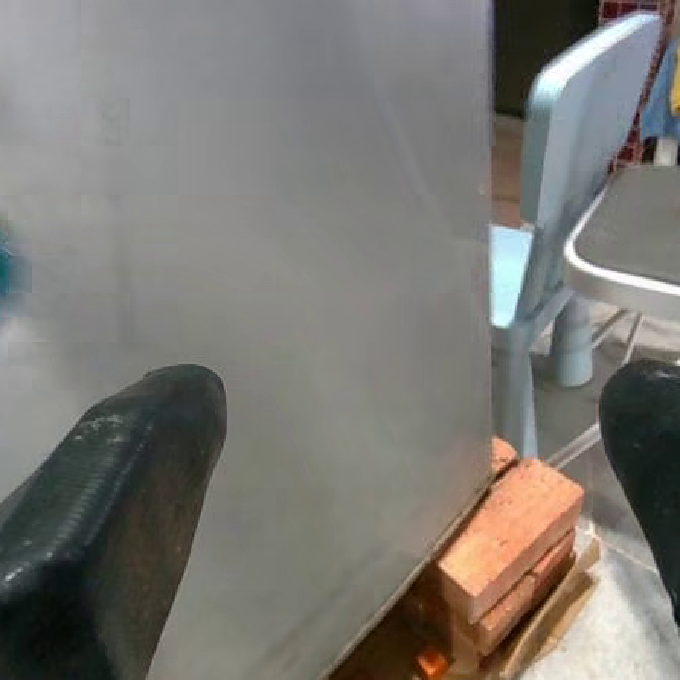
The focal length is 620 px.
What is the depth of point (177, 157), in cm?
30.1
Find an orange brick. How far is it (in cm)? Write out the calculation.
Location: (528, 511)
Edges: (443, 596), (563, 475)
Size in pixels = √((563 − 443)² + (596 − 475)²) = 170 px
Real size ≈ 21.9 cm
Depth = focal length × real size / size in pixels = 620 × 21.9 / 170 = 79.9 cm
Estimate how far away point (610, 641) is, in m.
0.83
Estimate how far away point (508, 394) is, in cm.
96.8
